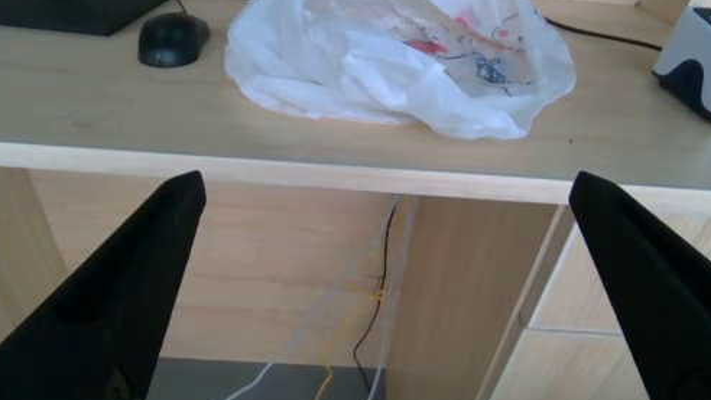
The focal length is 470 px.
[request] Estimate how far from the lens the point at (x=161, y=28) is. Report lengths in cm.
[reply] 39.0 centimeters.
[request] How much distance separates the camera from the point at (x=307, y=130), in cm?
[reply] 31.5 centimeters.
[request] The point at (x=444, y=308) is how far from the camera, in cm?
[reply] 61.9 centimeters.
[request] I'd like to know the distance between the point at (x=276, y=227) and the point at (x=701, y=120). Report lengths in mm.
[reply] 666 millimeters.
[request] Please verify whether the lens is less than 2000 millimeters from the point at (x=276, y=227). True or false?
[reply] True.
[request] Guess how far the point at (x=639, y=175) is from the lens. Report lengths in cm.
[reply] 30.0 centimeters.
